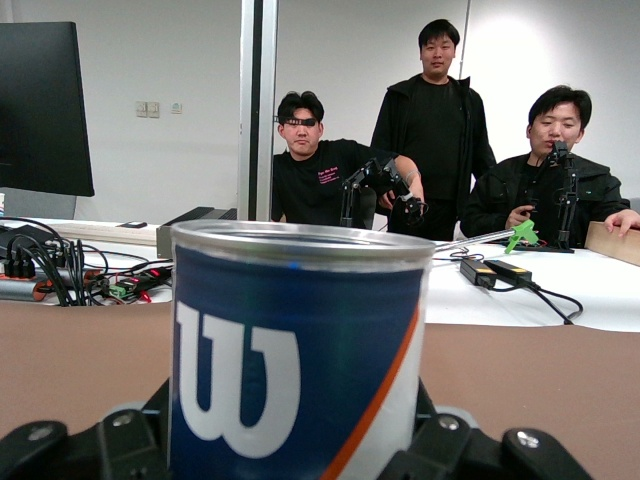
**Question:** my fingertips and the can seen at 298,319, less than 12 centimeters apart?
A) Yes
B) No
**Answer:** A

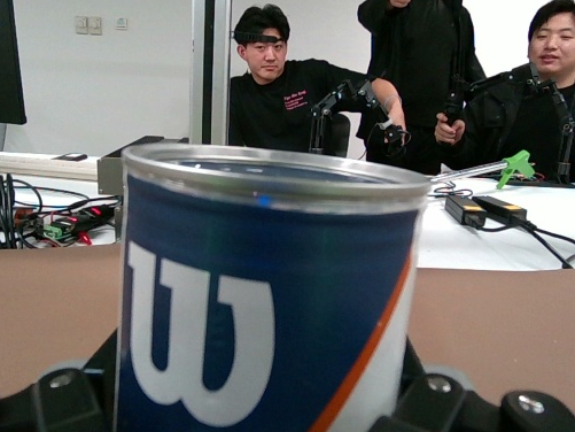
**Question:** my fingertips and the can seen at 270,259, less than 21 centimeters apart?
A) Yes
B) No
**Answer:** A

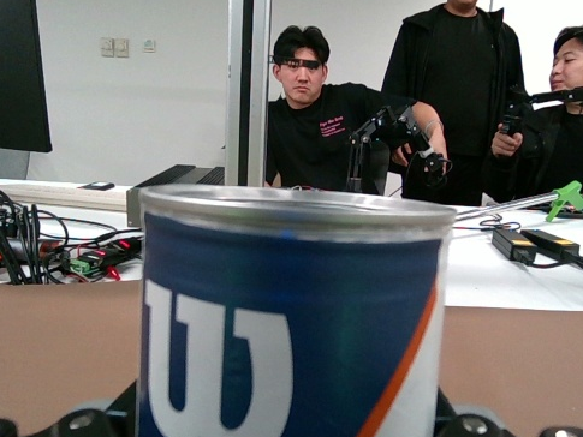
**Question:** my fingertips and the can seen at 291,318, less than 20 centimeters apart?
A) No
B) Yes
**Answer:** B

